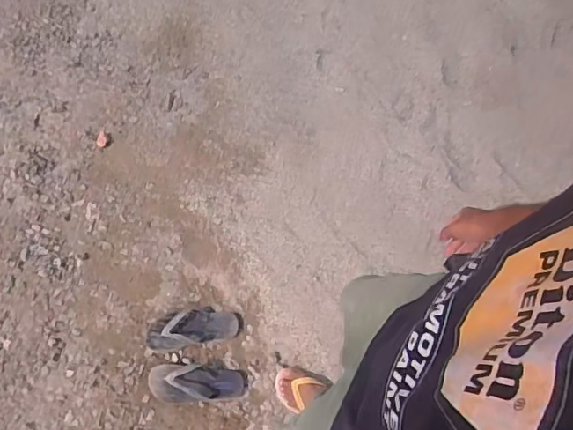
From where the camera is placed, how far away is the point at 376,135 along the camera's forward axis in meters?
1.742

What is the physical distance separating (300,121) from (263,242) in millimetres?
463

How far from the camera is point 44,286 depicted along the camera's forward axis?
4.933ft

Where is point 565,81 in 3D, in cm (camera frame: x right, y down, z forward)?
(103.5, -49.4, 185.3)

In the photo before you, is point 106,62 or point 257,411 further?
point 106,62

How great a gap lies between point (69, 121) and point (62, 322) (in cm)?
68.5

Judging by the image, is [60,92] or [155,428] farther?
[60,92]

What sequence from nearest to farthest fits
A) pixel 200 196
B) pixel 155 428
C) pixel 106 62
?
pixel 155 428 → pixel 200 196 → pixel 106 62

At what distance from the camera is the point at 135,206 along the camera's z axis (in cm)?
162.3

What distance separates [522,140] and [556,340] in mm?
1681

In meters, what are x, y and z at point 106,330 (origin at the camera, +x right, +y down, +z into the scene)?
(-0.531, 0.340, 1.471)

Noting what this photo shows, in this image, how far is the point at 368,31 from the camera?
192.3 centimetres

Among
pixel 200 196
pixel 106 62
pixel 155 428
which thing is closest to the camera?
pixel 155 428

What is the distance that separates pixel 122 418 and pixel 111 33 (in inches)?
52.40

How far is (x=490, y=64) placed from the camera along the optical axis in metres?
1.853

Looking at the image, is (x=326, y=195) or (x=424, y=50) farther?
(x=424, y=50)

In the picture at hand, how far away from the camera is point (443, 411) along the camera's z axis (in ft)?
0.943

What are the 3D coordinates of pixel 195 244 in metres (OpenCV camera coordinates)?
(-0.288, 0.094, 1.590)

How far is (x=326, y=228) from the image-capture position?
5.308ft

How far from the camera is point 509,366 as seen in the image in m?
0.258

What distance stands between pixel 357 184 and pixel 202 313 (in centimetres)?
65.4

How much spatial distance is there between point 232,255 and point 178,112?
56.0 cm

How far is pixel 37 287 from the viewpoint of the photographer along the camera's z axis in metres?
1.505
